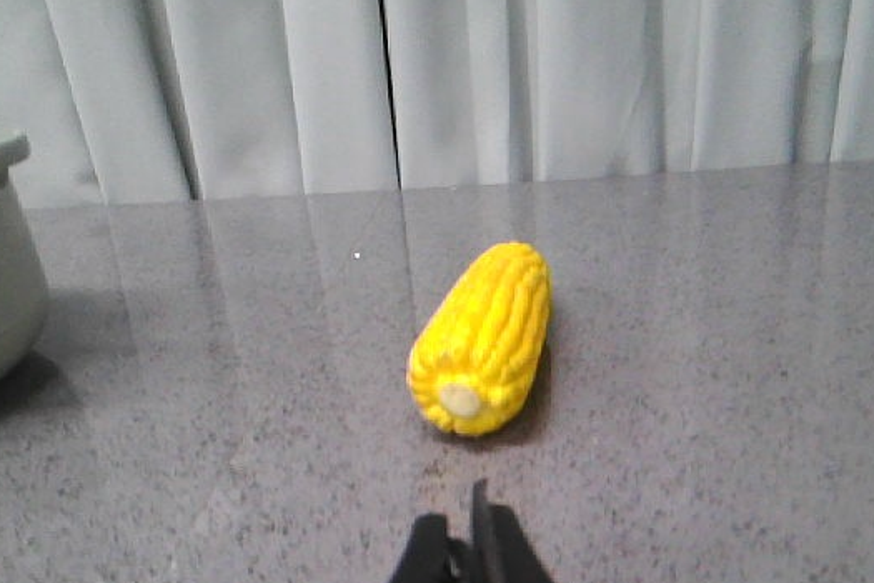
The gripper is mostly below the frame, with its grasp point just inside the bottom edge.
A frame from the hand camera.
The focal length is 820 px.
(1) Can you tell how far the corn is from the camera?
Solution: 0.316 meters
(2) The gripper needs to line up with the corn; what side-to-side move does that take?
Solution: 0.004 meters right
